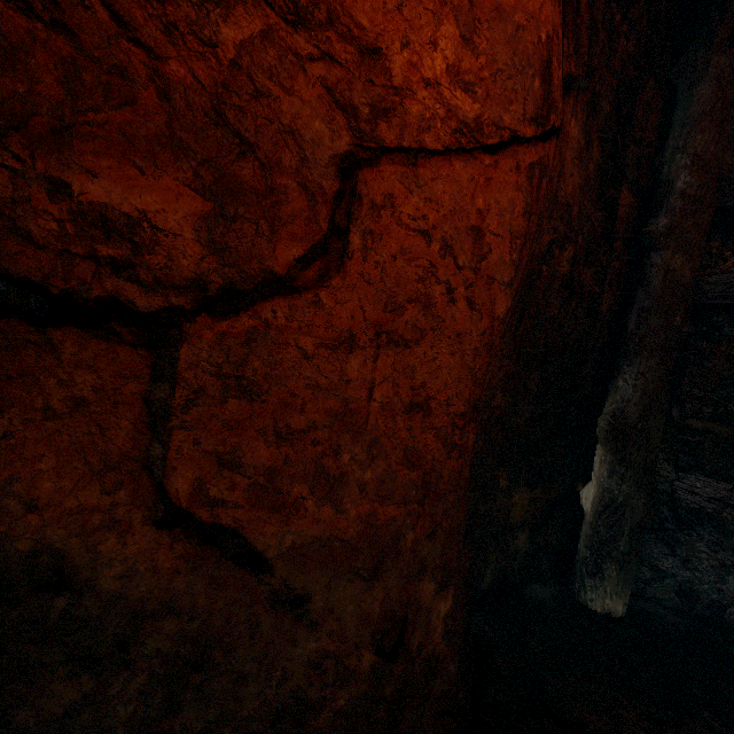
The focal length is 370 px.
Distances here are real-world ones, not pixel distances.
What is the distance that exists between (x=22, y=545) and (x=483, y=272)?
171cm

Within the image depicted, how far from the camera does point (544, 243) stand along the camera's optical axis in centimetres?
227

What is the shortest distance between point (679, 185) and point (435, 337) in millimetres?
2389

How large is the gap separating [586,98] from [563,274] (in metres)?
1.11

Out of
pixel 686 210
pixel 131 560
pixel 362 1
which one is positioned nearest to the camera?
pixel 131 560

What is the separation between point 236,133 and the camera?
1071 millimetres

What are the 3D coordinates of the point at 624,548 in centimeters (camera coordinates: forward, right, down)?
(248, 174, 123)

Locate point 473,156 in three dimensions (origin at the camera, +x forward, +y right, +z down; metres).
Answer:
(1.42, 0.41, -0.81)

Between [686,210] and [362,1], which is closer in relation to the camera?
[362,1]

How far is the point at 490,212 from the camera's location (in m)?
1.48

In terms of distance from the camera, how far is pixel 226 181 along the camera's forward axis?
109cm

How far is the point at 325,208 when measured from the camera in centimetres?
120

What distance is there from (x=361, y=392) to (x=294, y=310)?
372 millimetres

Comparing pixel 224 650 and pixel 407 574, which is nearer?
pixel 224 650

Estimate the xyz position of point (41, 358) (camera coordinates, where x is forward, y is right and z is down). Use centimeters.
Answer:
(98, -87, -2)

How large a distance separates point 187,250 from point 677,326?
294 cm

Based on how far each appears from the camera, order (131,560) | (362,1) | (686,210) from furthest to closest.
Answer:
1. (686,210)
2. (362,1)
3. (131,560)

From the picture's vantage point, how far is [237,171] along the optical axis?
1.09 meters

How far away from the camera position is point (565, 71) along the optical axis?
206 cm

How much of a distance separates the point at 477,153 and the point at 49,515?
6.01ft

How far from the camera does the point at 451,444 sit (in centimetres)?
145

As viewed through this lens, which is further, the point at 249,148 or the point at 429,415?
the point at 429,415

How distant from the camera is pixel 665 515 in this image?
2.91 metres
